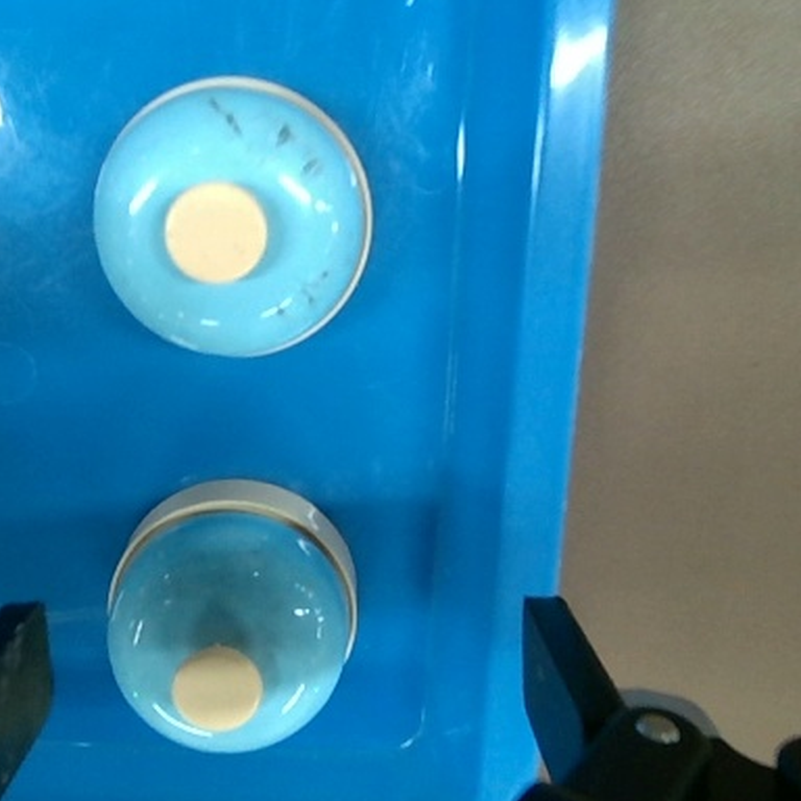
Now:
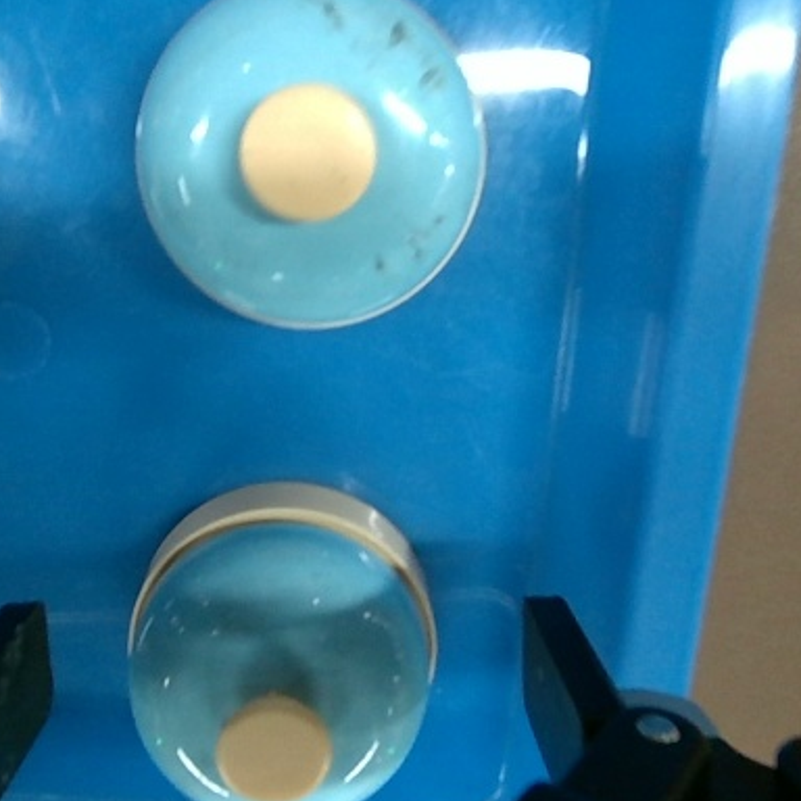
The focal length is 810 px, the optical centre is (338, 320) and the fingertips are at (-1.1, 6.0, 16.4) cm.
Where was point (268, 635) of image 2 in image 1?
[213, 600]
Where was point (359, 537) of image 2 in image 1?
[287, 520]
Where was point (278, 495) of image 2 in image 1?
[222, 490]
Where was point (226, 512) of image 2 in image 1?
[181, 505]
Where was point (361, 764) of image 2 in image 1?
[292, 701]
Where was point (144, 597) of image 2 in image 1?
[120, 573]
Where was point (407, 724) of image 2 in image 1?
[330, 669]
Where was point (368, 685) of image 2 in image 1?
[293, 637]
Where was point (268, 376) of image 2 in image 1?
[215, 390]
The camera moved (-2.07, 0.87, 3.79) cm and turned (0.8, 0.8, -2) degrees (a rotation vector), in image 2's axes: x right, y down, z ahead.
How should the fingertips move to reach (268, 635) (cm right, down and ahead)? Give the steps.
In image 1: (213, 600)
Lens distortion: small
With the camera's turn undone = (213, 600) rotated by (-0.8, -0.8, 2) degrees = (191, 609)
Parallax in x = 191 − 268 = -77 px
Pixels from centre = 191 − 338 = -147 px
Depth = (focal length × move right − pixels from centre × move ahead) ÷ parallax = (810 × (-2.07) − (-147) × 3.79) ÷ (-77) = (-1676.7 − (-557.13)) ÷ (-77) = -1119.57 ÷ (-77) = 14.5 cm
Right of the camera = (x − centre x) × depth ÷ focal length = (268 − 338) × 14.5 ÷ 810 = -1.3 cm
Down from the camera = (y − centre y) × depth ÷ focal length = (635 − 320) × 14.5 ÷ 810 = 5.6 cm
From the fingertips = (right, down, depth) − fingertips = (-1.3, 5.6, 14.5) − (-1.1, 6.0, 16.4) = (-0.2, -0.4, -1.9) cm
If I closed now, would that point be between the fingertips? yes
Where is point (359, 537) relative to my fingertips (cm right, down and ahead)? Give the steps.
In image 1: (287, 520)
Lens distortion: small
With the camera's turn undone = (287, 520) rotated by (-0.8, -0.8, 2) degrees = (268, 530)
Parallax in x = 268 − 359 = -91 px
Pixels from centre = 268 − 338 = -70 px
Depth = (focal length × move right − pixels from centre × move ahead) ÷ parallax = (810 × (-2.07) − (-70) × 3.79) ÷ (-91) = (-1676.7 − (-265.3)) ÷ (-91) = -1411.4 ÷ (-91) = 15.5 cm
Right of the camera = (x − centre x) × depth ÷ focal length = (359 − 338) × 15.5 ÷ 810 = 0.4 cm
Down from the camera = (y − centre y) × depth ÷ focal length = (537 − 320) × 15.5 ÷ 810 = 4.2 cm
From the fingertips = (right, down, depth) − fingertips = (0.4, 4.2, 15.5) − (-1.1, 6.0, 16.4) = (1.5, -1.8, -0.9) cm
If I closed now, would that point be between the fingertips? no
